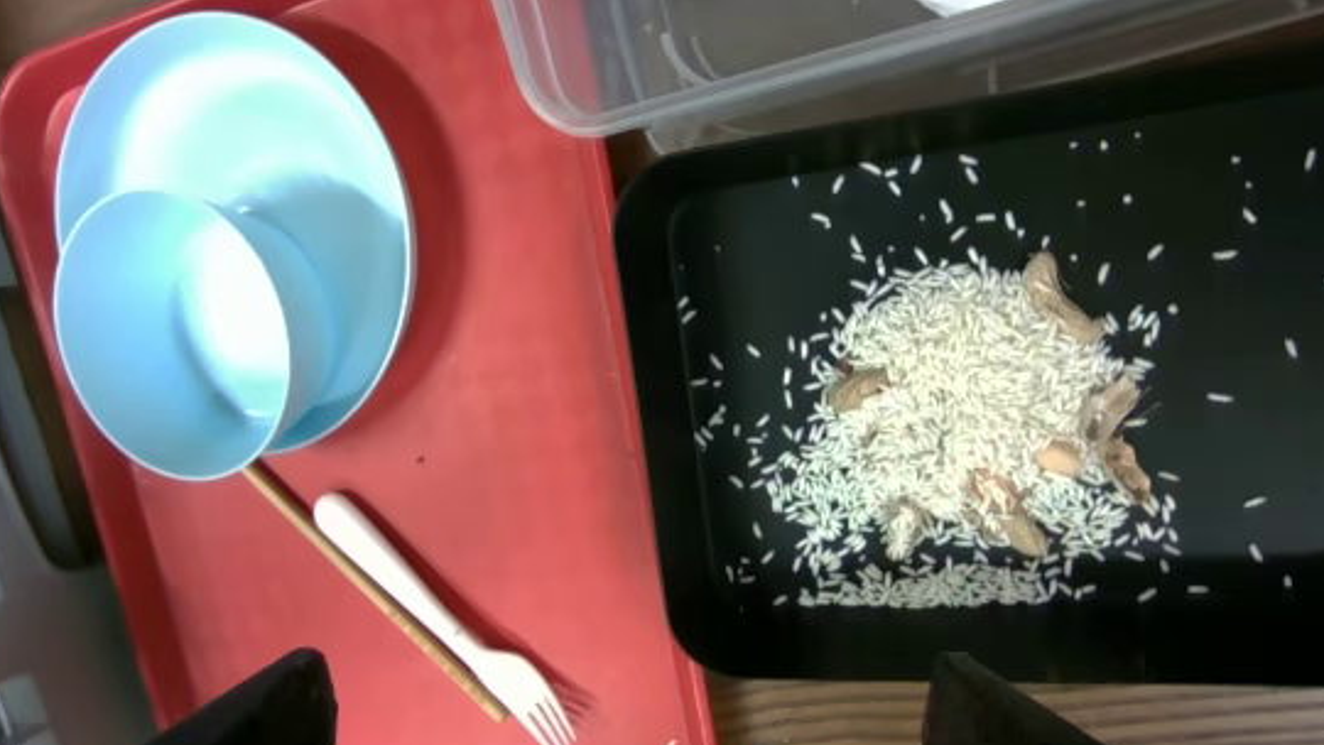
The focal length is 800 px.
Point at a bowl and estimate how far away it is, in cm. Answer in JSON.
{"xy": [197, 336], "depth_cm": 37.0}
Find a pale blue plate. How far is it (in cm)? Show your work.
Location: (224, 118)
Edge pixels: (102, 68), (396, 345)
Size in the image = √((396 - 102)² + (345 - 68)²) = 404 px
Physical size ≈ 17.2 cm
Distance from the camera = focal length · physical size / size in the image = 800 · 17.2 / 404 = 34.1 cm
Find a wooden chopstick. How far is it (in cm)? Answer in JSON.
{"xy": [349, 569], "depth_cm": 36.7}
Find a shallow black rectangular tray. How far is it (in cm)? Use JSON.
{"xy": [1312, 437], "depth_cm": 25.4}
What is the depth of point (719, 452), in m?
0.312
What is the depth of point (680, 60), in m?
0.284
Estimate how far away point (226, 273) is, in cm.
35.8
